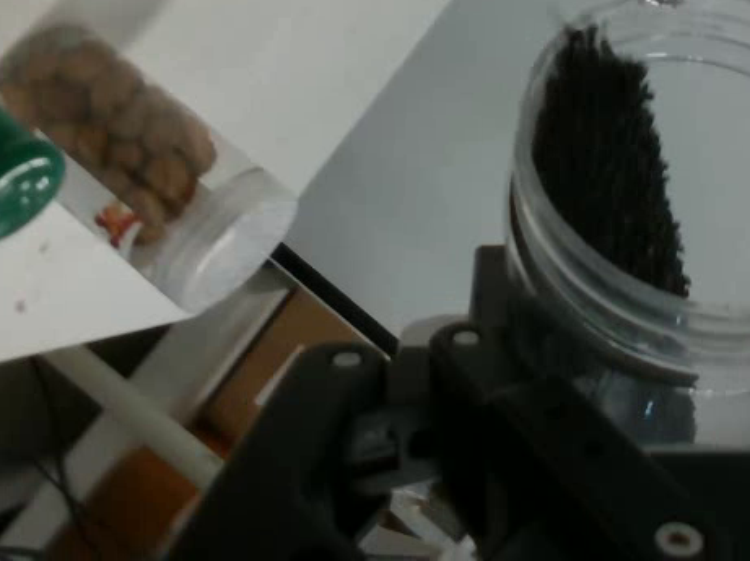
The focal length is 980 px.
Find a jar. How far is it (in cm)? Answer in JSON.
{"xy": [187, 210], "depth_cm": 38.6}
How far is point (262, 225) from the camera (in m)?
0.41
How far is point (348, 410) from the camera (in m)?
0.13
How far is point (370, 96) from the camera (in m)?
0.80
